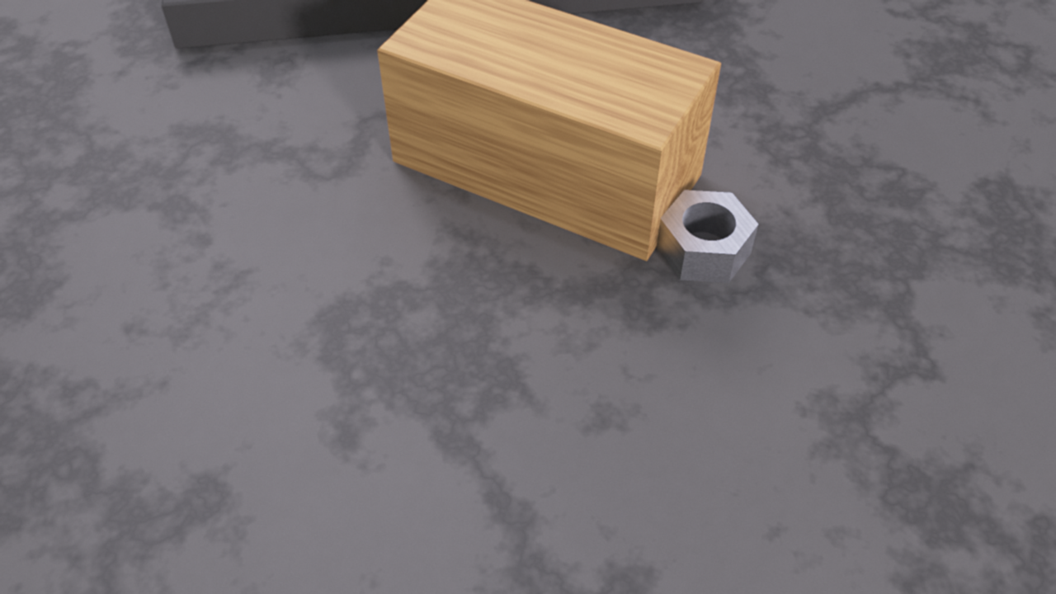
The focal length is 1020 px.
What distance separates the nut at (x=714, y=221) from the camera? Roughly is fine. 32 centimeters
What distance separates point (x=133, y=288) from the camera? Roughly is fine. 31 centimeters
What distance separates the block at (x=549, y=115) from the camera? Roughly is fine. 29 centimeters
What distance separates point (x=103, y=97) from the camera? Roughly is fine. 37 centimeters
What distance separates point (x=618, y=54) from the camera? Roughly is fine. 31 centimeters
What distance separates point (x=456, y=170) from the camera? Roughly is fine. 33 centimeters
